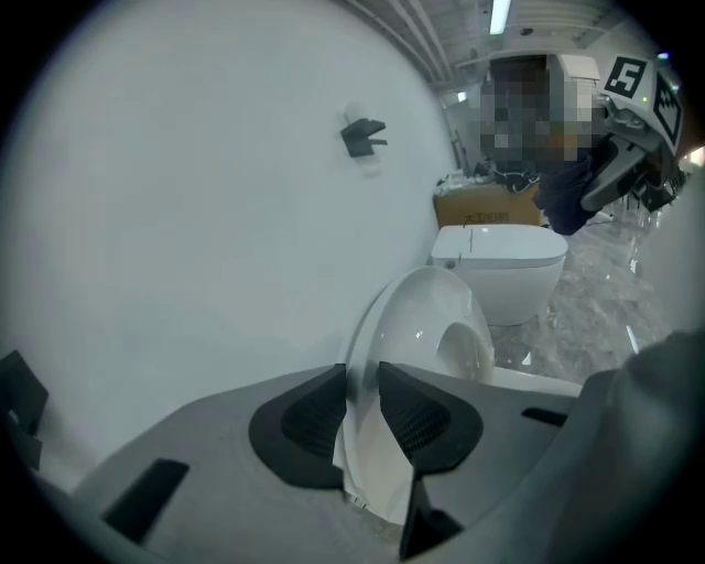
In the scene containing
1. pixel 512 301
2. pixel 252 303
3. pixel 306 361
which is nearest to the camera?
pixel 252 303

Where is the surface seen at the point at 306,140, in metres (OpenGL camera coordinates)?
(-0.140, 0.389, -0.364)

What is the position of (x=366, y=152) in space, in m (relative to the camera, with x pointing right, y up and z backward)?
(0.030, 0.491, -0.535)

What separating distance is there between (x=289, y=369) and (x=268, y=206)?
37.7 cm

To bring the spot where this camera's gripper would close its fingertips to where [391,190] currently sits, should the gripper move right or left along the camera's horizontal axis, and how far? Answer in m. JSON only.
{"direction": "right", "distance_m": 0.143}

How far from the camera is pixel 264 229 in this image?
0.315 meters

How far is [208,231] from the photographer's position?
0.233 m

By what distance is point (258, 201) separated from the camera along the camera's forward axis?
29.8 cm

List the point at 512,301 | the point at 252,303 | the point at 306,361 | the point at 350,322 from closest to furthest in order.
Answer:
the point at 252,303
the point at 306,361
the point at 350,322
the point at 512,301

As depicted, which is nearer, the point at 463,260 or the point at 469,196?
the point at 463,260

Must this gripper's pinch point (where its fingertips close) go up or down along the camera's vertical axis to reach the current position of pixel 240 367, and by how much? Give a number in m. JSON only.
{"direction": "down", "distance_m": 0.119}

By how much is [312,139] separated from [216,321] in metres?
0.509

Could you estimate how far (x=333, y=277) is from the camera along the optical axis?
18.21 inches

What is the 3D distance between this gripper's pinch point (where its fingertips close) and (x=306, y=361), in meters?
0.354

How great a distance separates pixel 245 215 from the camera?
0.922 ft

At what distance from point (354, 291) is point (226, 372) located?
1.309ft

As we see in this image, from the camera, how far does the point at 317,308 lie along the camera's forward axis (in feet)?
1.398

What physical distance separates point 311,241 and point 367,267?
0.761 ft

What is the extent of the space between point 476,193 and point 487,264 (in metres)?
0.734

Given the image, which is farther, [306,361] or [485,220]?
[485,220]

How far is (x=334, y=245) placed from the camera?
0.461 meters

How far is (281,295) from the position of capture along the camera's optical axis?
13.75 inches

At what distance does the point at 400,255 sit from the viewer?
0.755 m

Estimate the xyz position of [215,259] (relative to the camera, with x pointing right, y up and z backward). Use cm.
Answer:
(-25.8, 4.2, -24.6)

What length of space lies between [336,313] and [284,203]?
32.0cm

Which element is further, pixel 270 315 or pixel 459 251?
pixel 459 251

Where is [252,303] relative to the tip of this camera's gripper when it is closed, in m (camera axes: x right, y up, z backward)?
(-0.220, 0.011, -0.192)
